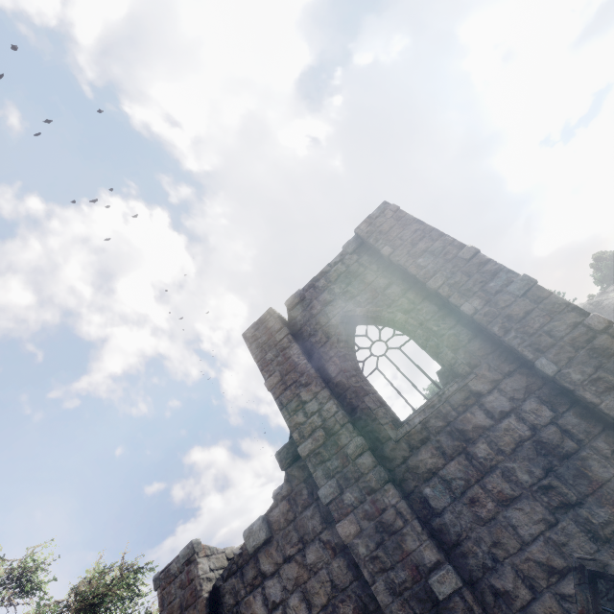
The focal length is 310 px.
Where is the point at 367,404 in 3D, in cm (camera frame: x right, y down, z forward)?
(136, 218, 687)

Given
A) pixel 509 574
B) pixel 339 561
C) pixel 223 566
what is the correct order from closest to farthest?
pixel 509 574
pixel 339 561
pixel 223 566

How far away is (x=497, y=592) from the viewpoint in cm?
459

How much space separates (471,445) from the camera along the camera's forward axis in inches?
221

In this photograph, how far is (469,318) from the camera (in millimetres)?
6508

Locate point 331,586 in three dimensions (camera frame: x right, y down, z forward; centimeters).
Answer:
(45, 516, 566)

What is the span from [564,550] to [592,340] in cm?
326

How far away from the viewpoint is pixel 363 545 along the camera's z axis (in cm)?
541

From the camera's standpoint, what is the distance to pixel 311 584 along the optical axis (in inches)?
229

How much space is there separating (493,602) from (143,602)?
508 inches

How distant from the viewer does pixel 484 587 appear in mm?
4684

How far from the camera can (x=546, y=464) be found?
16.4ft

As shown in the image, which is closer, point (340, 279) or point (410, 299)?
point (410, 299)

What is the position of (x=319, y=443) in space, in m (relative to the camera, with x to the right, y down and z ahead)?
(0.28, 2.96, 6.64)

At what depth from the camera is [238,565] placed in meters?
6.69

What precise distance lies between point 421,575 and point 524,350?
13.6 ft

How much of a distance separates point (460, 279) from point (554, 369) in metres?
2.47

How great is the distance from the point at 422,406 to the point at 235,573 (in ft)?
17.8

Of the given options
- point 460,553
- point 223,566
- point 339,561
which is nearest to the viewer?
point 460,553

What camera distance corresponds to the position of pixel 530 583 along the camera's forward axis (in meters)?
4.48

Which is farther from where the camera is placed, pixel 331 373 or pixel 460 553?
pixel 331 373

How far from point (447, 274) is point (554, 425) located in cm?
345

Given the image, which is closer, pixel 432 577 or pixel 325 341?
pixel 432 577
